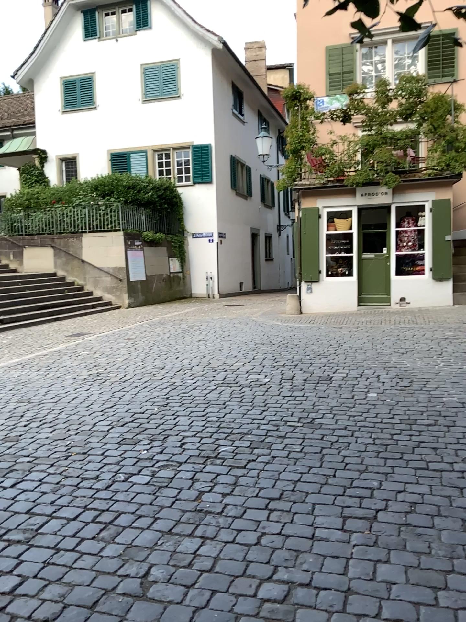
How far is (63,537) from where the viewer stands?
2789mm

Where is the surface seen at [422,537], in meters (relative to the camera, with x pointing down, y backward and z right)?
(1.15, -2.61, 0.95)

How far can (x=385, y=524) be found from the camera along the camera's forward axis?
2.74 m

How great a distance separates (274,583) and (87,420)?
283 cm

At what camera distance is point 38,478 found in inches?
140

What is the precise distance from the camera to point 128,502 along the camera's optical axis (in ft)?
10.3

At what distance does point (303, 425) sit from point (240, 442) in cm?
62

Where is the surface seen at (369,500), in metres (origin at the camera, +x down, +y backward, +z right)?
(1.11, -3.00, 0.79)

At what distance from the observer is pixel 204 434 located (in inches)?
166

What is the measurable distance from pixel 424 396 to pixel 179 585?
10.9 ft

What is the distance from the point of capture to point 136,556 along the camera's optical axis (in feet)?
8.44

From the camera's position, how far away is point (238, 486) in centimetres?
329

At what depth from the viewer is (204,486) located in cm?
331

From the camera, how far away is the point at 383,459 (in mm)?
3564

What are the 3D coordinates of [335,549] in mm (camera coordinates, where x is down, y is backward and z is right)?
(1184, -2547, 499)
